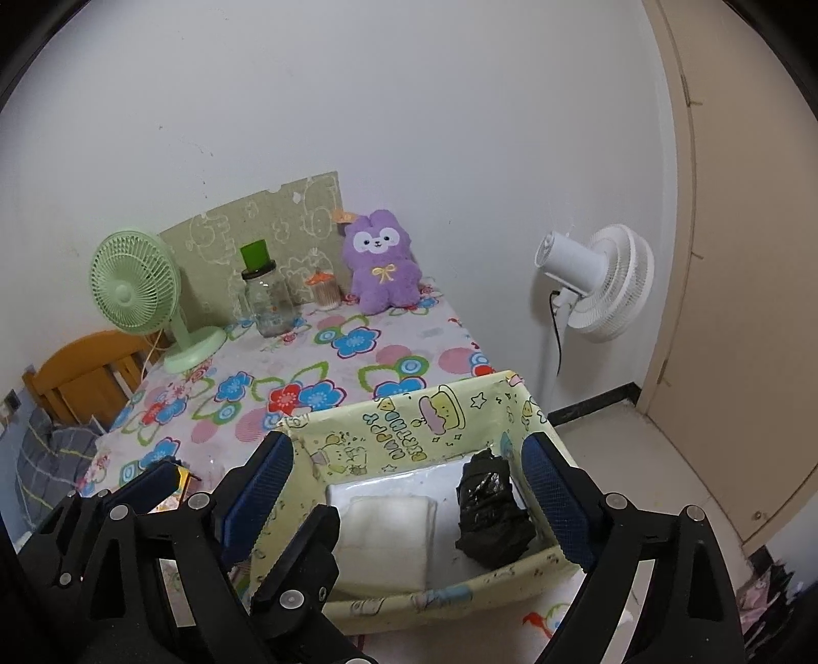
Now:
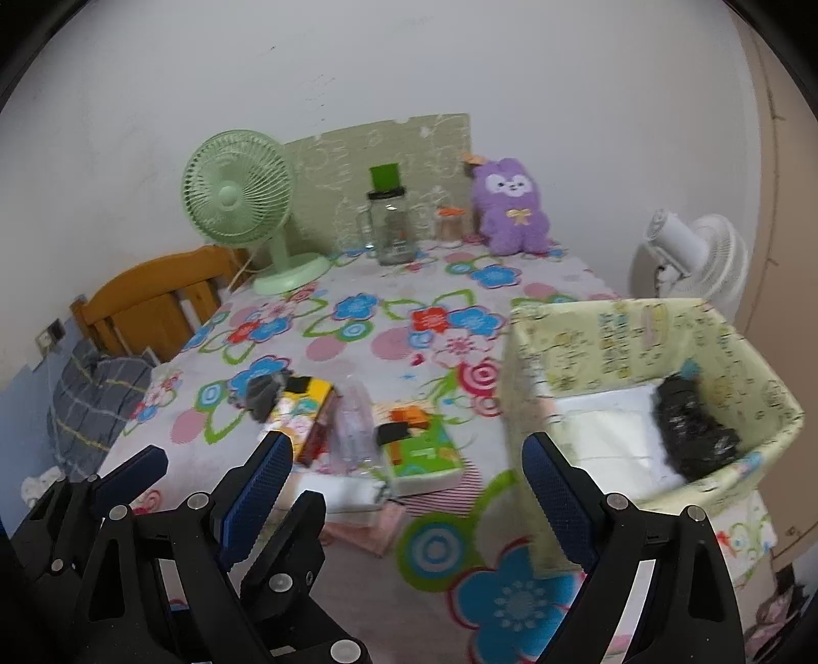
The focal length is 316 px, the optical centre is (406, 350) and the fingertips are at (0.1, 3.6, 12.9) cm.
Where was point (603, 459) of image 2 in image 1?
[365, 547]
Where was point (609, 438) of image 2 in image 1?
[380, 526]
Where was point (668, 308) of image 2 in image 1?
[455, 393]
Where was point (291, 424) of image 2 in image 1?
[167, 503]
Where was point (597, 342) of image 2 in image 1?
[372, 437]
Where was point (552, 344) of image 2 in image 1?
[325, 443]
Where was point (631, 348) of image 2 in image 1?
[417, 436]
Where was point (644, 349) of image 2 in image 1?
[436, 434]
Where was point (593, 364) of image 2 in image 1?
[378, 454]
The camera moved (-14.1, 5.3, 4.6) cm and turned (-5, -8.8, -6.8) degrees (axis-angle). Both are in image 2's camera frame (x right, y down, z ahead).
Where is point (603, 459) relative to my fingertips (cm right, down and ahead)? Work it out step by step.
Match in image 1: (365, 547)
Lens distortion: too large to triangulate
Estimated depth ≈ 16.7 cm
Right of the camera ≈ 12.8 cm
Down from the camera ≈ 7.1 cm
Offset = (right, down, depth) − fingertips = (12.8, 7.1, 16.7) − (0.1, 3.6, 12.9) = (12.7, 3.5, 3.8) cm
Between the fingers? no
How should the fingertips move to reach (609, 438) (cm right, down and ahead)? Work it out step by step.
Match in image 1: (380, 526)
Lens distortion: too large to triangulate
Estimated depth ≈ 18.0 cm
Right of the camera ≈ 14.1 cm
Down from the camera ≈ 6.1 cm
Offset = (right, down, depth) − fingertips = (14.1, 6.1, 18.0) − (0.1, 3.6, 12.9) = (14.0, 2.5, 5.1) cm
Between the fingers? no
